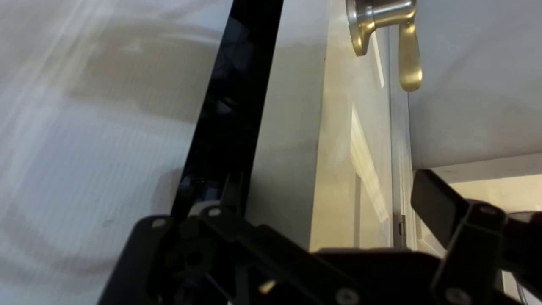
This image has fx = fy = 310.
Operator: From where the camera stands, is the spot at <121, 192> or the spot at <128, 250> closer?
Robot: spot at <128, 250>
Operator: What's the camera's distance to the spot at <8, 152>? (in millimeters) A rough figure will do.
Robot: 128
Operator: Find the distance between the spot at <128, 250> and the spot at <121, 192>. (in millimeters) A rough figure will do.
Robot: 73
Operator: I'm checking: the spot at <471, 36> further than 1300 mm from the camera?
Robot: No
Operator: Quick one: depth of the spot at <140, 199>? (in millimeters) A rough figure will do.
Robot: 164
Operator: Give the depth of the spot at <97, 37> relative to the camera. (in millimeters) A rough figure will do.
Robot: 165
